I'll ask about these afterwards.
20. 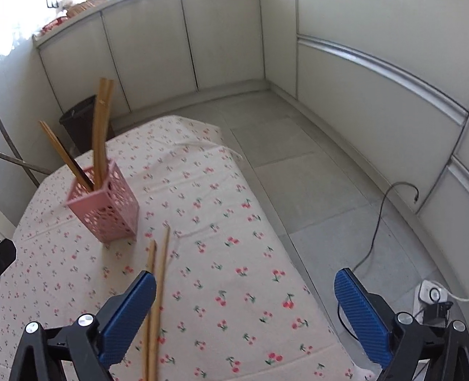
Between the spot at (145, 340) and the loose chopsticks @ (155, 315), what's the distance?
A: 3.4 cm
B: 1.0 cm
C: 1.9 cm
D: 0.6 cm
A: 3.4 cm
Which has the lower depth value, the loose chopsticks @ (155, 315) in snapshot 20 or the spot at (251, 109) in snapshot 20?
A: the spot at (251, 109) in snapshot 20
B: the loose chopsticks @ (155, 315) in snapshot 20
B: the loose chopsticks @ (155, 315) in snapshot 20
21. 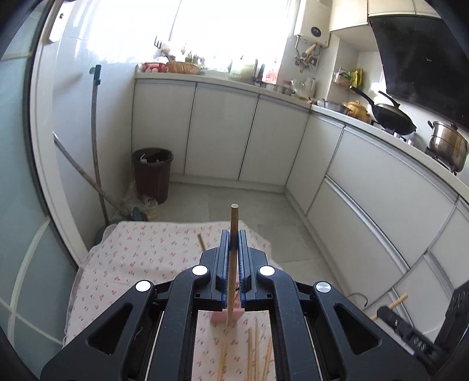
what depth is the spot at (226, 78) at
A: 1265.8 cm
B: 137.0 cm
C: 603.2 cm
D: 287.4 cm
B: 137.0 cm
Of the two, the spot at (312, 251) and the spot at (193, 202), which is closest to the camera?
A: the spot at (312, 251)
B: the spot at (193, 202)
A: the spot at (312, 251)
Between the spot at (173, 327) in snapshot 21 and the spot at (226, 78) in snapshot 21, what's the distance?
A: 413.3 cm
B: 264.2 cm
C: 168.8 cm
C: 168.8 cm
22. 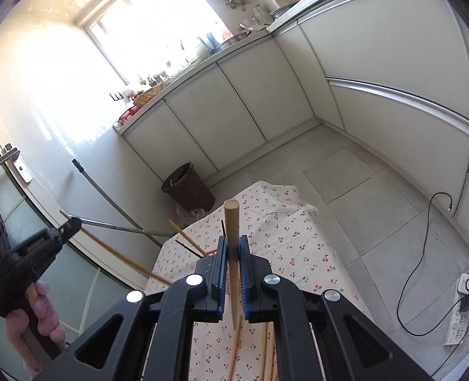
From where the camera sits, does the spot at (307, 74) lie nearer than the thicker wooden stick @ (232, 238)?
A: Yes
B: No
B: No
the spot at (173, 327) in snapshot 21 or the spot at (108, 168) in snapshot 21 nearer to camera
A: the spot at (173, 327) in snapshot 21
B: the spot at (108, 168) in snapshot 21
A: the spot at (173, 327) in snapshot 21
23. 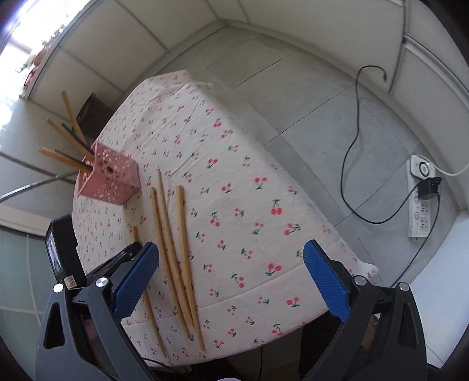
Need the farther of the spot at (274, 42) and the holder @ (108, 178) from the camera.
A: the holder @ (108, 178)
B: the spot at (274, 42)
B: the spot at (274, 42)
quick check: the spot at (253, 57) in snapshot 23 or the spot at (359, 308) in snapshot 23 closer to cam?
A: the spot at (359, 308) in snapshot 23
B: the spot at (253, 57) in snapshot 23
A: the spot at (359, 308) in snapshot 23
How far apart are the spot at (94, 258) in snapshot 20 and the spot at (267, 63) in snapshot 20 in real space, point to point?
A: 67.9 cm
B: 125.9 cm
B: 125.9 cm
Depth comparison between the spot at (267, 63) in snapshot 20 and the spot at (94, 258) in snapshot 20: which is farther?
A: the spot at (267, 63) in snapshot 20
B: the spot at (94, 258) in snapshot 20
A: the spot at (267, 63) in snapshot 20
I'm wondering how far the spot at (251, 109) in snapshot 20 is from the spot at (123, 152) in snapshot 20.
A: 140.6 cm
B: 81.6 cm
B: 81.6 cm
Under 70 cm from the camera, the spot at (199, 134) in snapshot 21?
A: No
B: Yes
A: No
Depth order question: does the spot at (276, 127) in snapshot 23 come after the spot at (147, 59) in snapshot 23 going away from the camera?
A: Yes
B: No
B: No
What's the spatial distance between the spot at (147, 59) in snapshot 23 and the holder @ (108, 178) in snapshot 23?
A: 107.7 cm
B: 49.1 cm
A: 107.7 cm
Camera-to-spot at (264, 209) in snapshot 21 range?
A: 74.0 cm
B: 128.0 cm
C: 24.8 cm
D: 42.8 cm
B: 128.0 cm
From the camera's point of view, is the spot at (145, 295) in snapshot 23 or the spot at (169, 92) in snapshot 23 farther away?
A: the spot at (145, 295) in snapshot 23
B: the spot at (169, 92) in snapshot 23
B: the spot at (169, 92) in snapshot 23
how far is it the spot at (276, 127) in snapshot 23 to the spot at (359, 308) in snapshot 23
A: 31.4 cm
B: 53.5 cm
B: 53.5 cm
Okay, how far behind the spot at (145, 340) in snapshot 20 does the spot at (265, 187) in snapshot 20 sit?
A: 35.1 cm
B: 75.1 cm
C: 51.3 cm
C: 51.3 cm
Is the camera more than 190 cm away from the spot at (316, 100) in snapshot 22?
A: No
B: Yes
A: No
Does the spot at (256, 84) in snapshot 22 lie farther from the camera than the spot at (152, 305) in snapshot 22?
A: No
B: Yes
B: Yes
